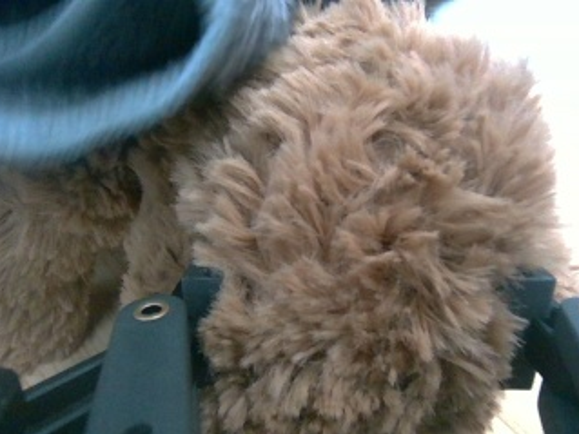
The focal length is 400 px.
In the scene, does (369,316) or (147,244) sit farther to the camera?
(147,244)

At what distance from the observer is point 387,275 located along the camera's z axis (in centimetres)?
6.3

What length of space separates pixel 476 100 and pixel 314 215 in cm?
3.5

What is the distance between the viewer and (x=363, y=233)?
0.211 feet

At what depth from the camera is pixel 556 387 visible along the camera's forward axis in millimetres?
65

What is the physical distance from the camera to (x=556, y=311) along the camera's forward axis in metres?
0.07

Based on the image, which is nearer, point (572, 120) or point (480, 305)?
point (480, 305)

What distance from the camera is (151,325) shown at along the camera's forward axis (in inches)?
2.60

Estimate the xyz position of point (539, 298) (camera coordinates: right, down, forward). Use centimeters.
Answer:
(4.5, 1.5, 6.8)

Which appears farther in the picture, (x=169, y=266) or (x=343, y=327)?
(x=169, y=266)

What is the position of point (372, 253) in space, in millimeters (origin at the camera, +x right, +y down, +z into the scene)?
(14, 6, 64)

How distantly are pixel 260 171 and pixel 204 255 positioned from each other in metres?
0.02

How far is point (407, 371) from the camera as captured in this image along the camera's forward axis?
63 mm

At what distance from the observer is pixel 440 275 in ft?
0.20

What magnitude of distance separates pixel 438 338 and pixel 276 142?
4.3 cm

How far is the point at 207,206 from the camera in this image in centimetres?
7.3

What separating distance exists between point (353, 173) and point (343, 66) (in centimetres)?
2.0
